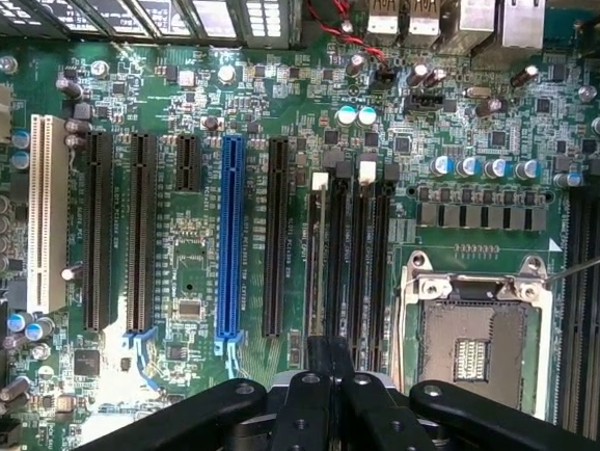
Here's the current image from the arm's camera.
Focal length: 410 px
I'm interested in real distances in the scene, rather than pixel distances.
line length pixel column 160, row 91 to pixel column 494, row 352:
20.1cm
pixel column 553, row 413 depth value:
19.9cm
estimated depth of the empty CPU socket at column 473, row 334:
19.5cm
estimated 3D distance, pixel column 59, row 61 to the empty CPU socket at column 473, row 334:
23.3cm
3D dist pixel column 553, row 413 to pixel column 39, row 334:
24.6cm
